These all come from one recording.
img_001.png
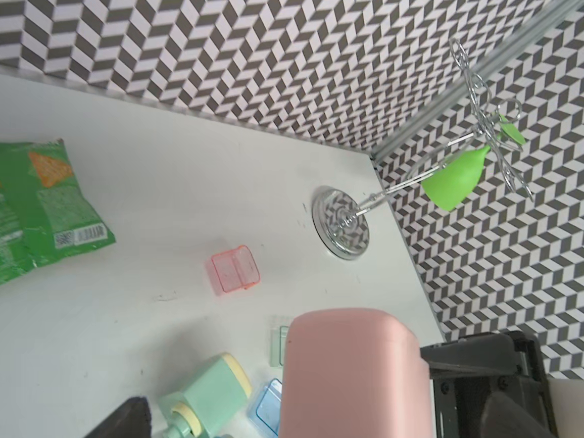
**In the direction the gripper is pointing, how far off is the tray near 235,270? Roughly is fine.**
37 cm.

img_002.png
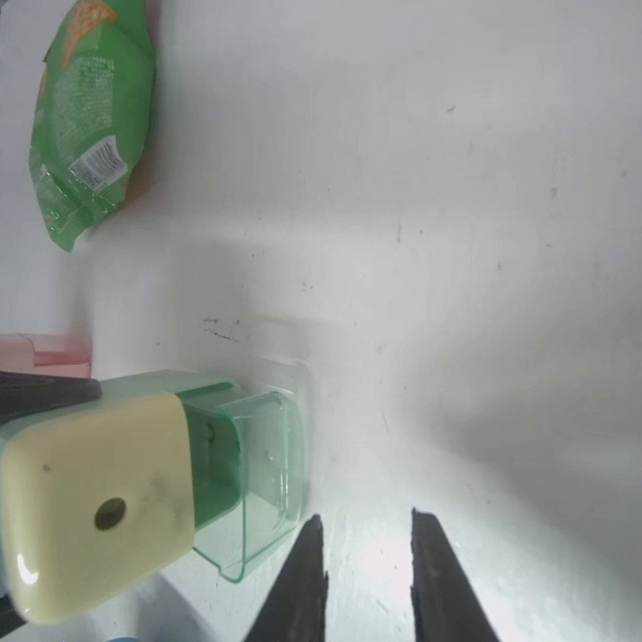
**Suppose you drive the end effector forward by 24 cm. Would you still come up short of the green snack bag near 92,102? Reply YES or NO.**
NO.

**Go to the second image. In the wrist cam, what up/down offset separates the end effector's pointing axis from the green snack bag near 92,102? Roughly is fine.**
9 cm up.

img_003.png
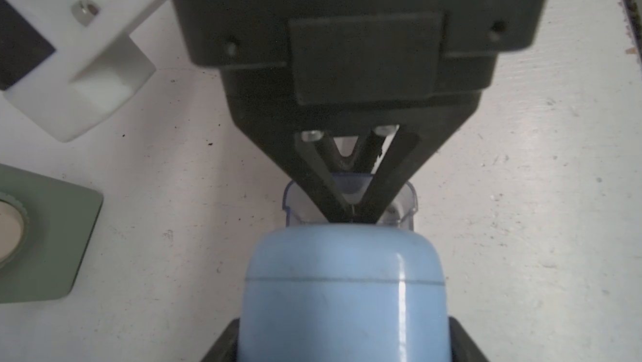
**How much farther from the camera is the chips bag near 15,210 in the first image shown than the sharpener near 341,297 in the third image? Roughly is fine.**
27 cm.

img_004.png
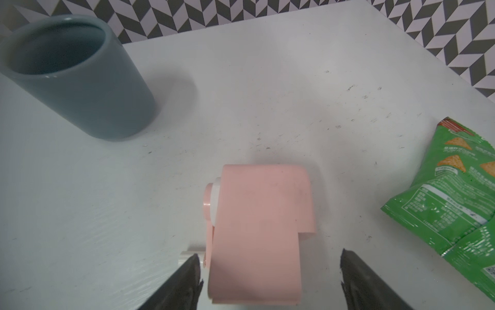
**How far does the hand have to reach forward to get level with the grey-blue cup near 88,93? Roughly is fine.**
9 cm.

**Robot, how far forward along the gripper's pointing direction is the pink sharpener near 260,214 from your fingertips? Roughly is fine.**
2 cm.

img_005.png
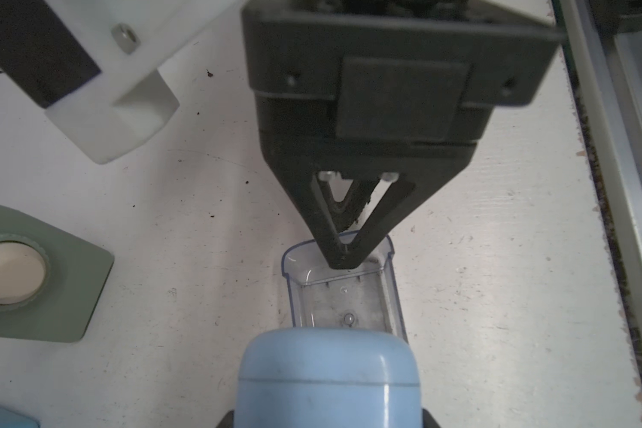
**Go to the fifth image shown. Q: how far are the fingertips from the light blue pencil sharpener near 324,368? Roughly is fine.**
3 cm.

